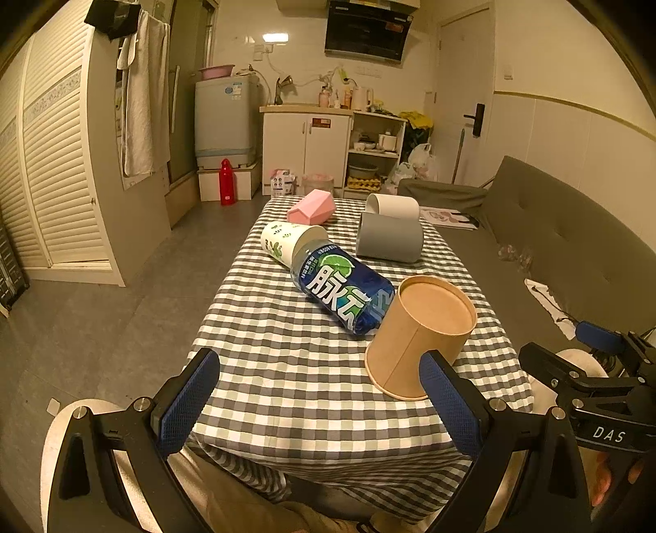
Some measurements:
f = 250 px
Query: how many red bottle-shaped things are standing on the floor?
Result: just one
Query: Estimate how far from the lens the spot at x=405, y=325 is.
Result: ~7.2 in.
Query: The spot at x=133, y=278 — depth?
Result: ~42.5 in.
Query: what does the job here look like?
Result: it looks like someone is using hand-held grippers to pick up or sort the items on the table.
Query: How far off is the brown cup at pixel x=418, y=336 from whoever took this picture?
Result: ~6.8 in.
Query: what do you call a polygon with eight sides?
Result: a polygon with eight sides is called an octagon.
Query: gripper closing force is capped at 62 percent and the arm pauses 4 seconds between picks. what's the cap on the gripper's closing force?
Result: 62 percent
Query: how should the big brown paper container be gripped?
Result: gently, so the sides don't get crushed
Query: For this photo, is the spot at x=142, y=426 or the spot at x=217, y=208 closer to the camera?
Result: The spot at x=142, y=426.
